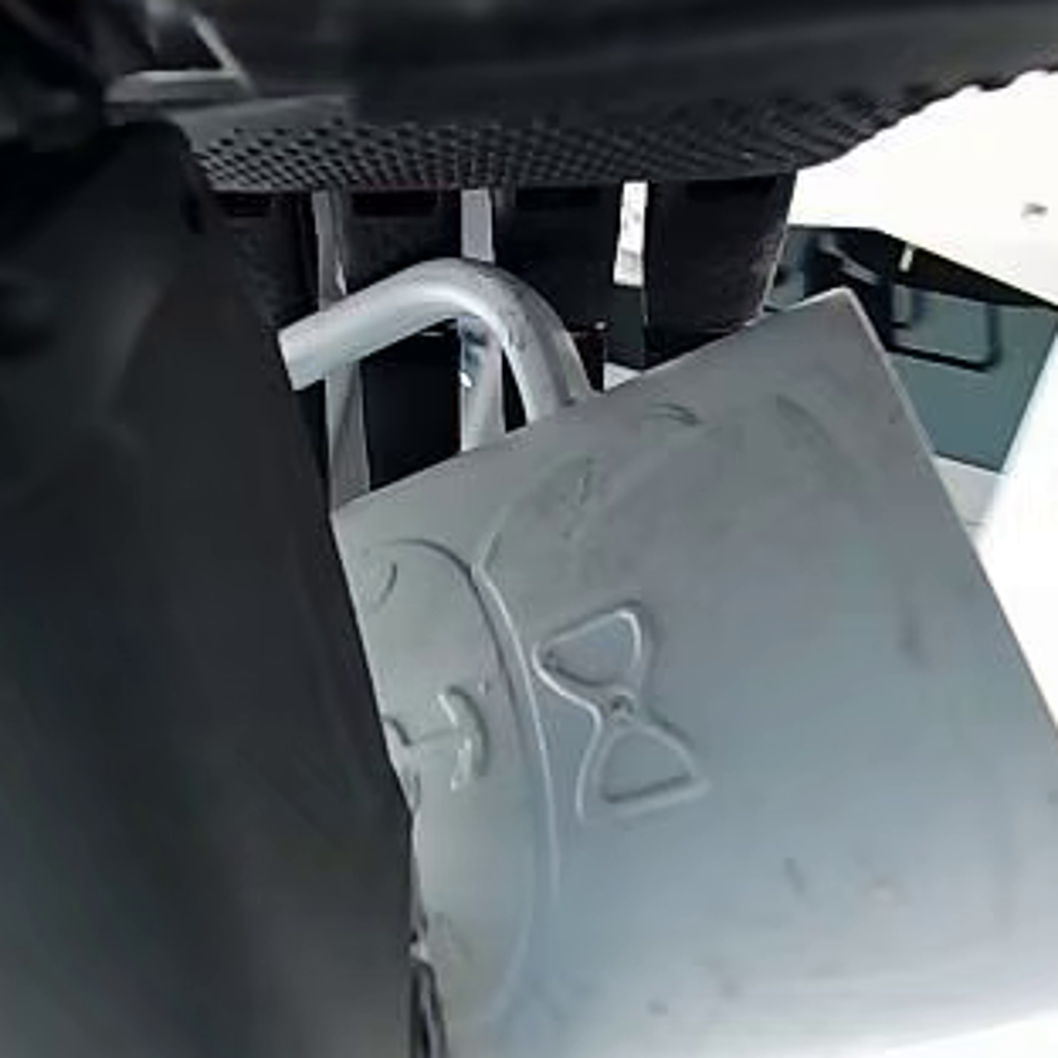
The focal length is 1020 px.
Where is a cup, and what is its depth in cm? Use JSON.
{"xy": [723, 754], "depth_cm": 8.9}
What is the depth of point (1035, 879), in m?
0.08
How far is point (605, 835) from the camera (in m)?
0.09
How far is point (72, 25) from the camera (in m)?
0.05
